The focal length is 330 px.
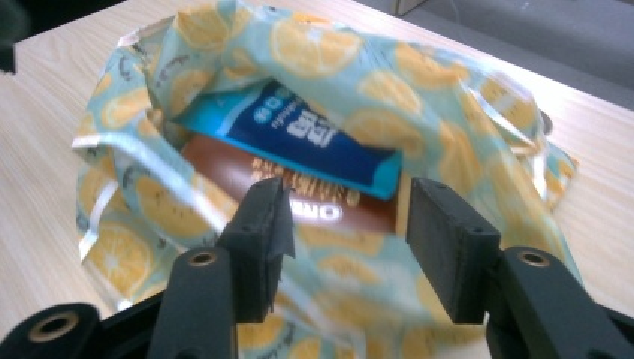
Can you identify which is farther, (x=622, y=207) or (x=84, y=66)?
(x=84, y=66)

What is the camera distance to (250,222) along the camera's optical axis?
2.88 inches

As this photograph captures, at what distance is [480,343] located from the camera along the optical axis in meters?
0.20

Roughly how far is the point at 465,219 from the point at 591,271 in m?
0.23

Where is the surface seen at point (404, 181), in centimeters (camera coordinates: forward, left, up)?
(21.2, -5.7, -0.2)

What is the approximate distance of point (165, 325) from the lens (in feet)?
0.16

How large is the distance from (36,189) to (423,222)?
13.53 inches

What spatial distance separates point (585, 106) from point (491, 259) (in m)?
0.35

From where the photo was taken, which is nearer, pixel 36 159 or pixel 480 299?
pixel 480 299

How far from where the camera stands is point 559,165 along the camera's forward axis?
10.25 inches

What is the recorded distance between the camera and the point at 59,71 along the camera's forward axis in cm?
38.6

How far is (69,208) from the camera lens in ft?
0.91

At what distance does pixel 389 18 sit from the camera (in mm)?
432

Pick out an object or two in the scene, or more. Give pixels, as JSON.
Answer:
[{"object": "brown packet", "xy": [225, 168]}]

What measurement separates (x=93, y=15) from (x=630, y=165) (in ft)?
2.13

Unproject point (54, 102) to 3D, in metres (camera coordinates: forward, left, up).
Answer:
(0.354, 0.287, 0.084)

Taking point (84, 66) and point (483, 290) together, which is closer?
point (483, 290)

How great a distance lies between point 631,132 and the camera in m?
0.30
